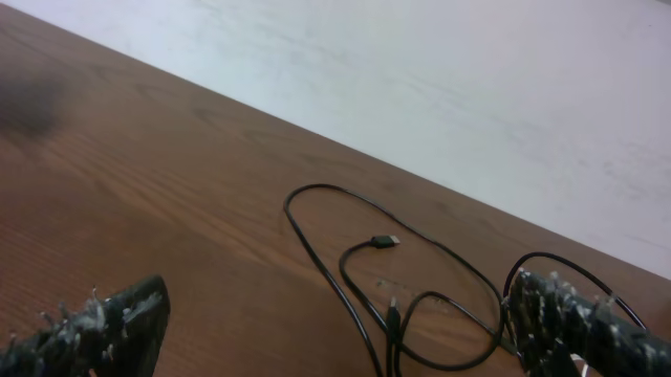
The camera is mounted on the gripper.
Input: So how far away from us is the spot at <220, 253> in this picture?
Options: 4.0 inches | 12.5 inches | 2.2 inches | 7.0 inches
Output: 12.5 inches
Input: is the camera less than 7 inches away from the spot at <60, 223>
Options: No | Yes
Output: No
Input: Compute the depth of the spot at <525, 156> in camera coordinates.
Options: 11.1 inches | 22.3 inches
Output: 22.3 inches
Input: I need to know: is the spot at <301, 263> nearer the camera than the spot at <609, 229> is?
Options: Yes | No
Output: Yes
Input: What is the distance between the camera and the spot at <416, 187>?
Options: 39.5 inches | 22.2 inches
Output: 22.2 inches
Input: What is the depth value of the spot at <524, 207>?
Options: 34.9 inches | 23.8 inches | 51.0 inches | 74.7 inches
Output: 23.8 inches
Input: What's the distance between the spot at <524, 207> and the spot at <525, 156>?
Options: 3.9 inches | 7.1 inches | 12.8 inches
Output: 3.9 inches
